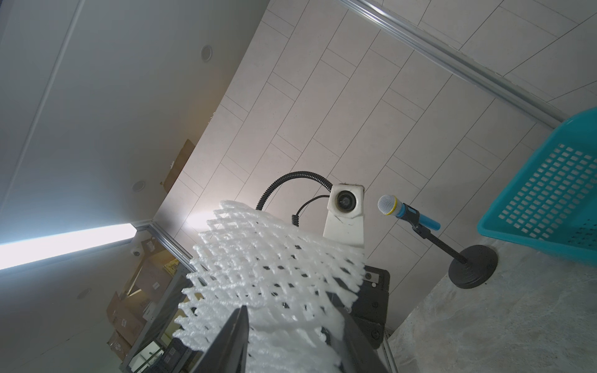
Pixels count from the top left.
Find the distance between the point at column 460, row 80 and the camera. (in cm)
About 61.6 cm

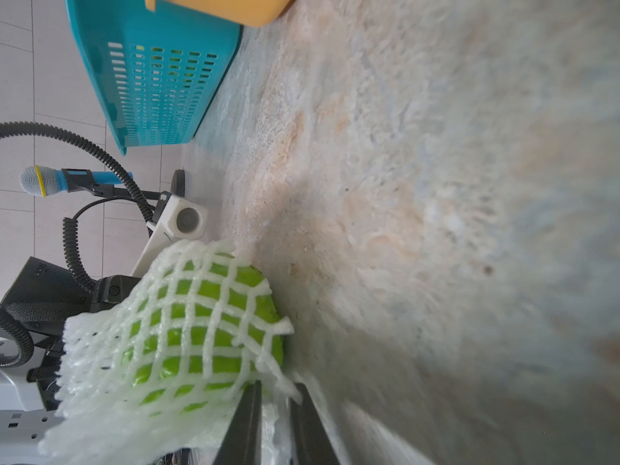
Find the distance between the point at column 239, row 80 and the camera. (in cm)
About 21.2 cm

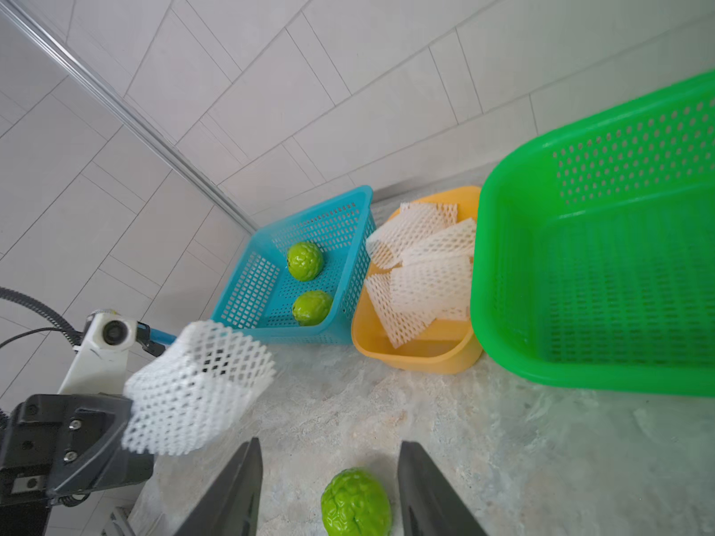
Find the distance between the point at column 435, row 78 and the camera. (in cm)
About 47.3 cm

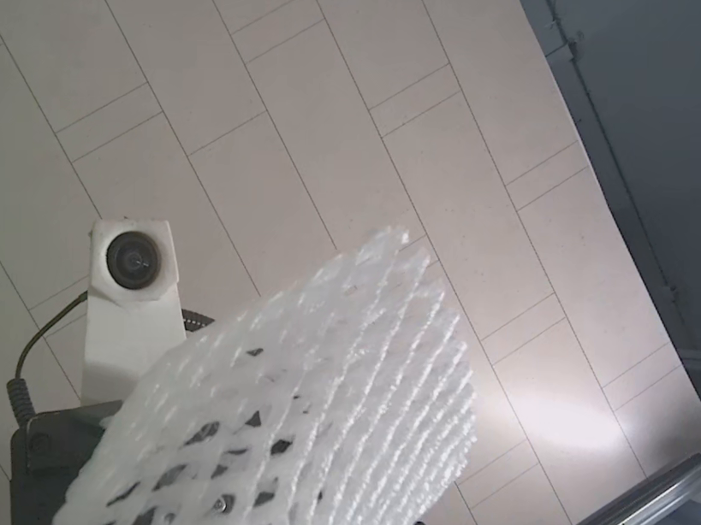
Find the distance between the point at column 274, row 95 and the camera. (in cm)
About 72.0 cm

